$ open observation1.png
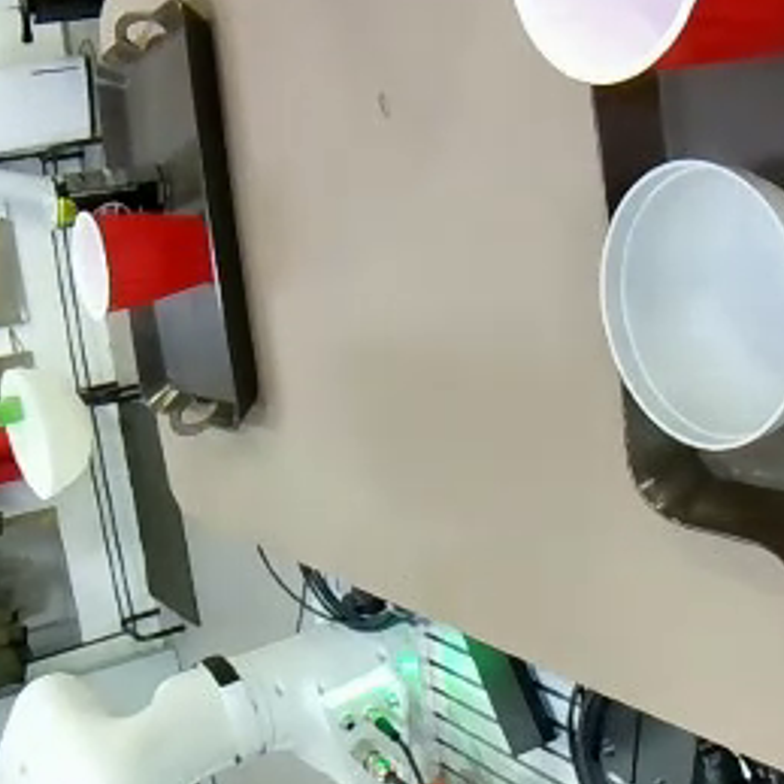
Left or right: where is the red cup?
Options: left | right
left
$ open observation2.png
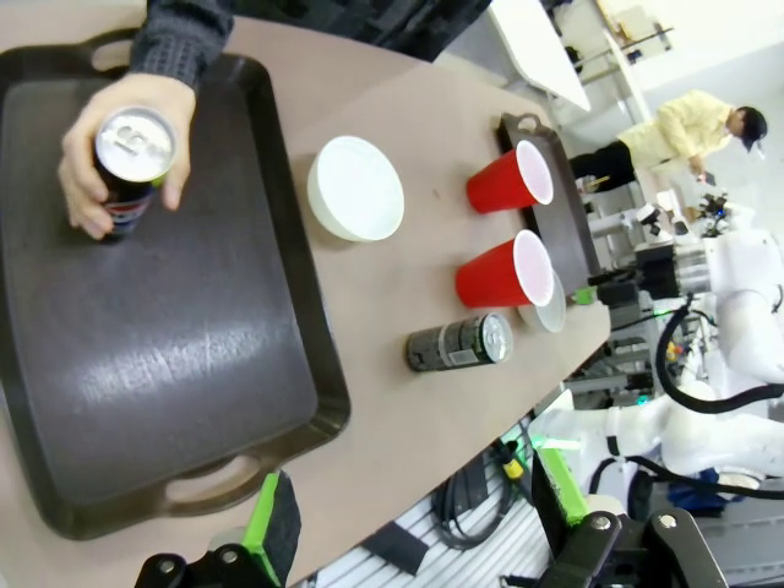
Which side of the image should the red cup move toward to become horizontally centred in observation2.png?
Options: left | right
left
